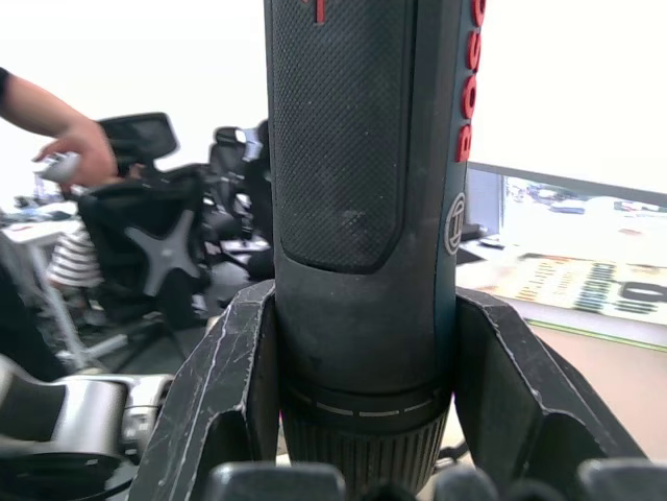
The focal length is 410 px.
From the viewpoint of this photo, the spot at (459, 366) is 0.084 m away.
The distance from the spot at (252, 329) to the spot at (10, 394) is 0.275 m.
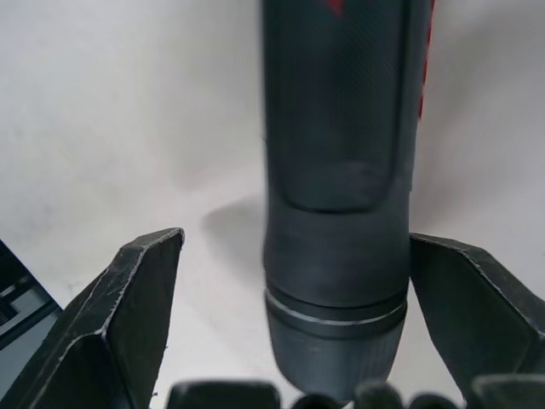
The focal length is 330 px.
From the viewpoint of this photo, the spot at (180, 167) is 0.109 m away.
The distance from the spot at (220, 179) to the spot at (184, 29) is 0.044 m.
